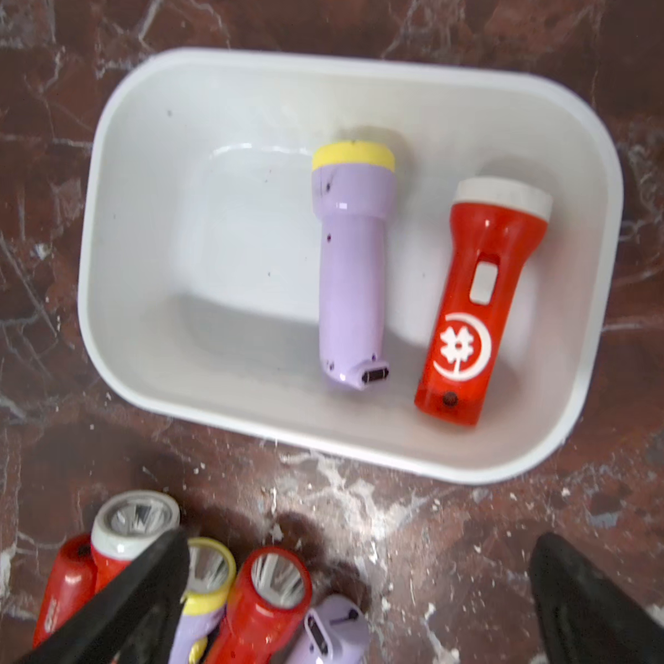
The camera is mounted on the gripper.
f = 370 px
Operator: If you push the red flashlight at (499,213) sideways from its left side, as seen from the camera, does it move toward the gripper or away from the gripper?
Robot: away from the gripper
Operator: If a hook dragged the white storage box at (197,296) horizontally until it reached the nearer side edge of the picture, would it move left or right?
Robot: left
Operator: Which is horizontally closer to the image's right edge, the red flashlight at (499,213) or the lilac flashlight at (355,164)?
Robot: the red flashlight
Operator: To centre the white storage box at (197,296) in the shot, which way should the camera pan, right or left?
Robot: left
